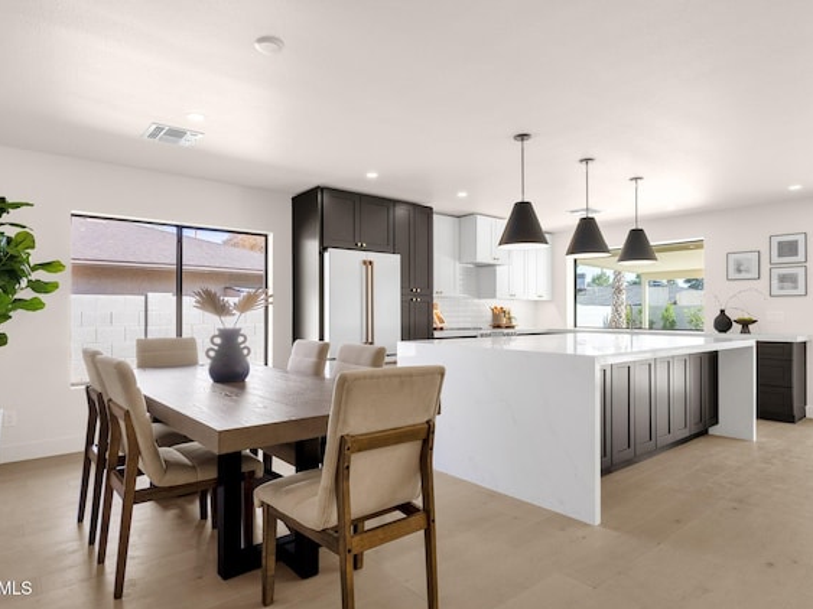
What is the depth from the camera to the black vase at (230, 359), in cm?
288.1
